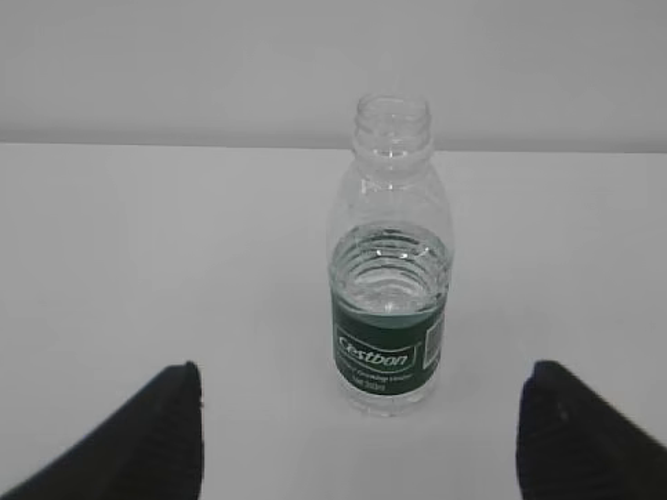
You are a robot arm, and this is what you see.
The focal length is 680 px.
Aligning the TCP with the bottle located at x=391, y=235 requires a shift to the right.
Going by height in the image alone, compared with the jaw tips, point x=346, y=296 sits higher.
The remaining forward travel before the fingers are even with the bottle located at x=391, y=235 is 17 centimeters.
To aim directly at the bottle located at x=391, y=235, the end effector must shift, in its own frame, down.
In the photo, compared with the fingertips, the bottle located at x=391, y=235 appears higher.
